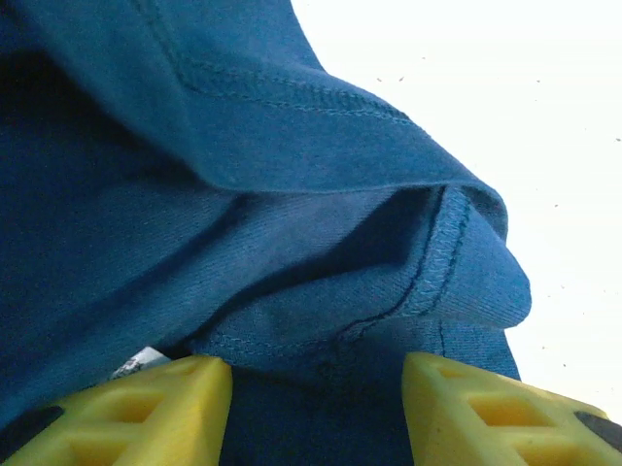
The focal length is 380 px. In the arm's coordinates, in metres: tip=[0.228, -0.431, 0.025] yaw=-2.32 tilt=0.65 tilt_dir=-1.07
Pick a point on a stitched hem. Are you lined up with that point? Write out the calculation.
Stitched hem: pixel (432, 262)
Where the gripper would land if lowered vertically: (316, 371)
Gap right in the image ≈ 0.022 m
Gap up in the image ≈ 0.026 m
Image right, in the arm's axes = (cos(yaw), sin(yaw)) = (cos(-2.32), sin(-2.32)) = (-0.681, -0.732)
Image up, in the arm's axes = (-sin(yaw), cos(yaw)) = (0.732, -0.681)
Move = gap right · image right + gap up · image up = 0.022 · (-0.681, -0.732) + 0.026 · (0.732, -0.681) = (0.004, -0.034) m
Goal = tip + move = (0.228, -0.431) + (0.004, -0.034) = (0.232, -0.465) m
Distance to move = √(0.004² + (-0.034)²) = 0.034 m
Lined up (within 0.02 m)? 0.034 ≥ 0.02, so no
